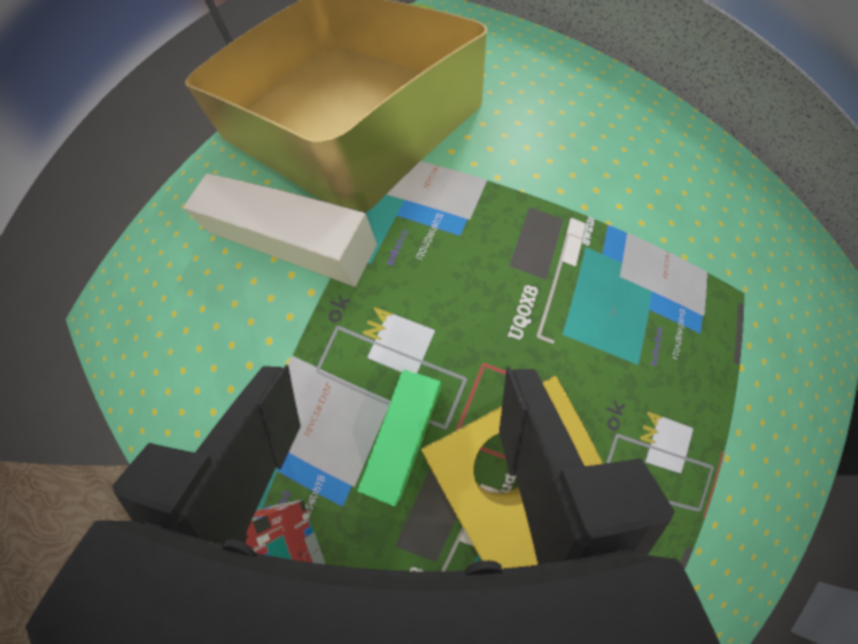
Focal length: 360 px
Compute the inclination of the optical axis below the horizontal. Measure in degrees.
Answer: 73°
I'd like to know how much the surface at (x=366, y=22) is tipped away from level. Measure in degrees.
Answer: 90°
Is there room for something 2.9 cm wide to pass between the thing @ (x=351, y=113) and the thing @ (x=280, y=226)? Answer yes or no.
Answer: No
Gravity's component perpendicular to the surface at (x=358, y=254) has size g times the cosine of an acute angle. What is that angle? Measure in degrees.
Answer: 90°
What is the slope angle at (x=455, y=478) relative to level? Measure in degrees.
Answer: 0°
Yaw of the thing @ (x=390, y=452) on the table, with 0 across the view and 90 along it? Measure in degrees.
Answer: 70°
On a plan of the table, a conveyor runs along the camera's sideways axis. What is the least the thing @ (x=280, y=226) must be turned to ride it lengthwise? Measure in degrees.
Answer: 23°
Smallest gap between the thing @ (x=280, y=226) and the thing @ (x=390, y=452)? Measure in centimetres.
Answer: 7.6 cm
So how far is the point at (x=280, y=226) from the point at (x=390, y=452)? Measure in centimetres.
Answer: 16.5 cm
